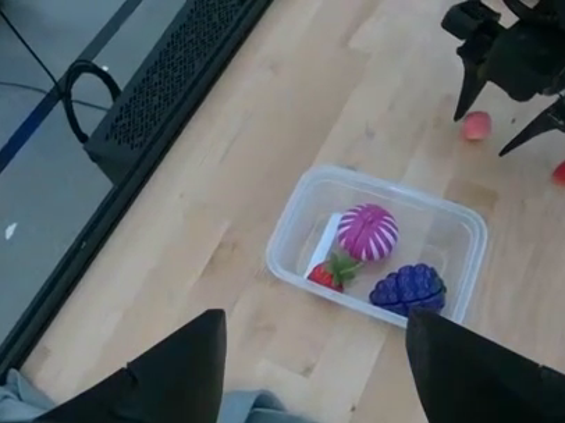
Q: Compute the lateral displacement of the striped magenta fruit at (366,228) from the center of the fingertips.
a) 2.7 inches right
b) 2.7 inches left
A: a) 2.7 inches right
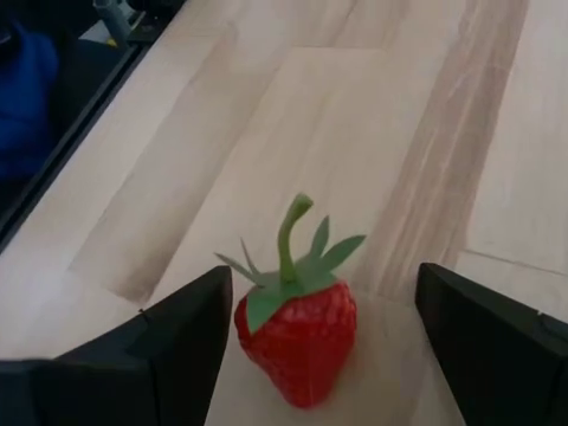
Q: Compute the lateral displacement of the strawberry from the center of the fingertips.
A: 0.3 inches left
